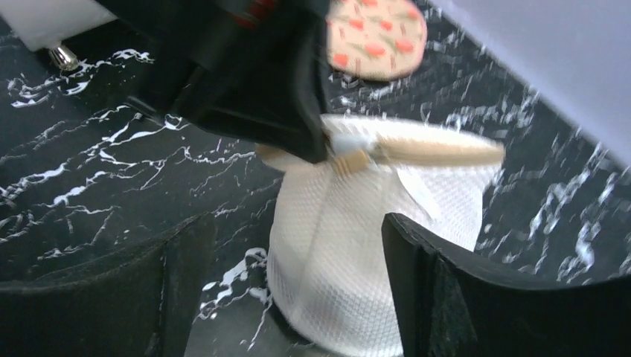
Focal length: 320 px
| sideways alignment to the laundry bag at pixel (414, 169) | right by 57 millimeters |
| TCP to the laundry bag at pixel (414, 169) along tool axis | 22 millimeters |
